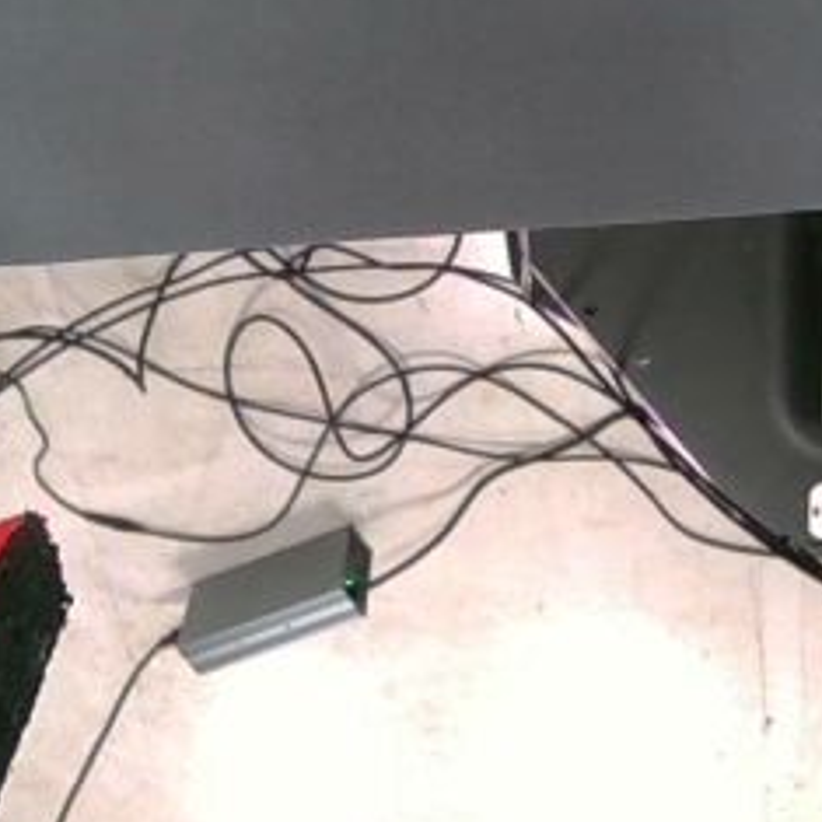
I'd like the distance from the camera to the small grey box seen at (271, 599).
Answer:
About 1.44 m.
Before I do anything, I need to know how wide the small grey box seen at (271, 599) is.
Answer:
I'd put it at 0.10 m.
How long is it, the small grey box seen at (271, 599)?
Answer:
Around 0.22 m, longest side.
